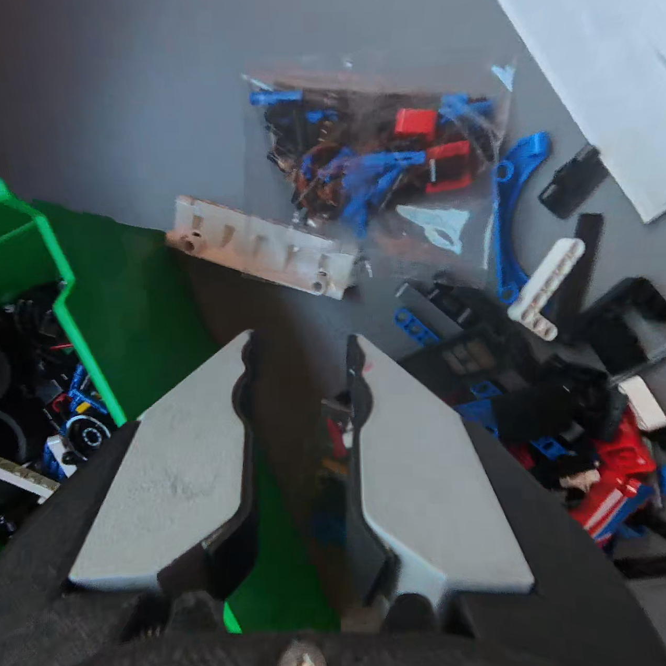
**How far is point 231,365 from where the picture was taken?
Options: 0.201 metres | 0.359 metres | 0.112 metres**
0.112 metres

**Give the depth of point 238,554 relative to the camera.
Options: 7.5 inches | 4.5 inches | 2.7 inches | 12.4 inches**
2.7 inches

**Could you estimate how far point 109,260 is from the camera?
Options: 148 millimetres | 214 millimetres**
148 millimetres

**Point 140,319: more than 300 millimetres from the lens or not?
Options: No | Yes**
No

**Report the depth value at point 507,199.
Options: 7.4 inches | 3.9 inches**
7.4 inches

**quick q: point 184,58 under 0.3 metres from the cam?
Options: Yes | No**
Yes

